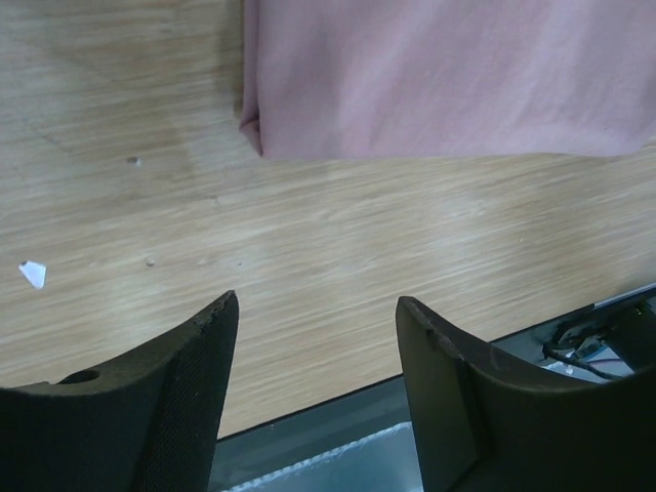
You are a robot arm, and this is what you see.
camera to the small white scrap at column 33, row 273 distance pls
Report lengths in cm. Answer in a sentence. The small white scrap at column 33, row 273 is at a depth of 17.4 cm.
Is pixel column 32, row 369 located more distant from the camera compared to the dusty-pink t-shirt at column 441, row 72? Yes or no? yes
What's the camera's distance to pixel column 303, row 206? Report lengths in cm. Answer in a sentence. The depth of pixel column 303, row 206 is 20.3 cm.
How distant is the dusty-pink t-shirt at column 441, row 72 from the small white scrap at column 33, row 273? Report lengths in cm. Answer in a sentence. The vector from the small white scrap at column 33, row 273 to the dusty-pink t-shirt at column 441, row 72 has a length of 19.1 cm.
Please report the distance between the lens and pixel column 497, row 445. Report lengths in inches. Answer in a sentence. Pixel column 497, row 445 appears at a camera distance of 2.4 in.
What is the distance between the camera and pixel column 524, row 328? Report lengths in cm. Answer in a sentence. The z-distance from the camera to pixel column 524, row 328 is 41.6 cm.
